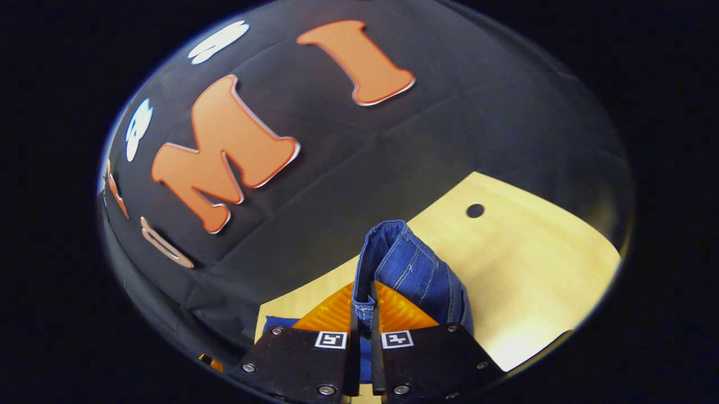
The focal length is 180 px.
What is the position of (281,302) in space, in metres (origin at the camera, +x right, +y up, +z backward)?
(-0.282, -0.391, -0.513)

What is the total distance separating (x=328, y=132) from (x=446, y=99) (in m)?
0.33

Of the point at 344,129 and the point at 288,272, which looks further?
the point at 288,272

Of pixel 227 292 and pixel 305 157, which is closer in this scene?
pixel 305 157

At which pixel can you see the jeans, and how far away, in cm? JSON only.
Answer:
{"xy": [410, 269], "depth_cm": 14.9}

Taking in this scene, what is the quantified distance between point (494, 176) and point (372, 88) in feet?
1.78

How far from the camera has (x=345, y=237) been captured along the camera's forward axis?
18.54 inches

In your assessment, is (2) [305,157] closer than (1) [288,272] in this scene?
Yes

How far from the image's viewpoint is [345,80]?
0.28m

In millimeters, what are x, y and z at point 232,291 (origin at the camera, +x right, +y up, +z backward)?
(-524, -394, -514)

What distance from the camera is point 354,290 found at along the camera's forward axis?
4.70 inches

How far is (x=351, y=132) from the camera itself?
0.34m

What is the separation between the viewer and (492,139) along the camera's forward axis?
444 mm

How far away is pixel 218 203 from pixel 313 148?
0.27 metres

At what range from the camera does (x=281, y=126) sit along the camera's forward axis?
29.6cm

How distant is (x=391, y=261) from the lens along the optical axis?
15.6 centimetres

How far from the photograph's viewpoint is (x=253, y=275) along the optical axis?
0.48 metres

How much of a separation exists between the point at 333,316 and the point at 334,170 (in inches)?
12.88
